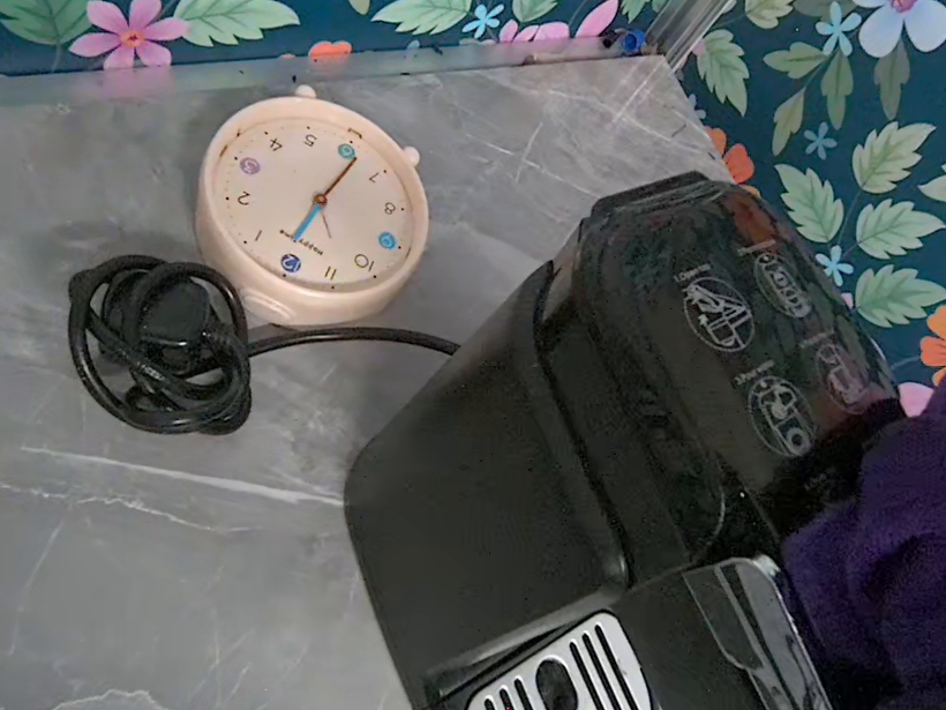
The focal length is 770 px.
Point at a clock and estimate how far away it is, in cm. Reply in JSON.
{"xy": [312, 216], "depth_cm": 42.7}
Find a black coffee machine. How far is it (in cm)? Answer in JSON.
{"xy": [582, 495], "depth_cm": 25.4}
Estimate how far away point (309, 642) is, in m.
0.36
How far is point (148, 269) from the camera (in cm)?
36.3
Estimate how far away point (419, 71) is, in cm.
58.1
